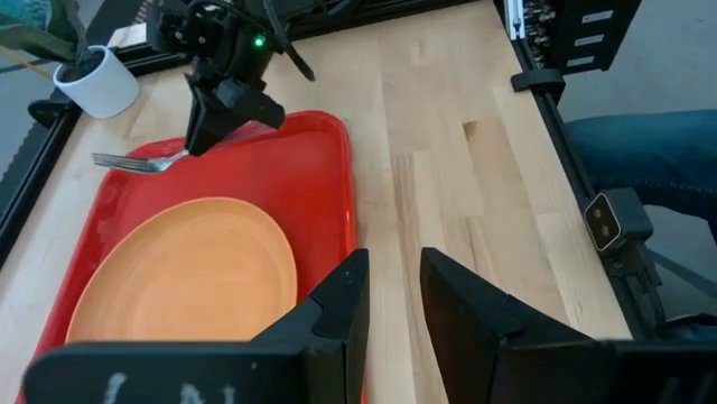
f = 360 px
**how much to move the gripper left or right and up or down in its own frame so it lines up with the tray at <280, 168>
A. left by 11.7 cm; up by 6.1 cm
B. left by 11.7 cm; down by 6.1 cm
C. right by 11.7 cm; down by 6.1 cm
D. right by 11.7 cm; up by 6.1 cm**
B.

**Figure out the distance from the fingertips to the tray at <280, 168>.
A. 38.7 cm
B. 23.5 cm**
A.

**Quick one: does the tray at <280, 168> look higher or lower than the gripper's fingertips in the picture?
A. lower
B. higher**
B.

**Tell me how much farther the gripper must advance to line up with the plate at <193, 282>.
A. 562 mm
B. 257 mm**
B.

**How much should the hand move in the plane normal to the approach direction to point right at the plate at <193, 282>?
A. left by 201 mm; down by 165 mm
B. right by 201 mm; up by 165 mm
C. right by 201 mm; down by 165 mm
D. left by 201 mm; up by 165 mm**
A.

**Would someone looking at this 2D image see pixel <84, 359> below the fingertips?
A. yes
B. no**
A.

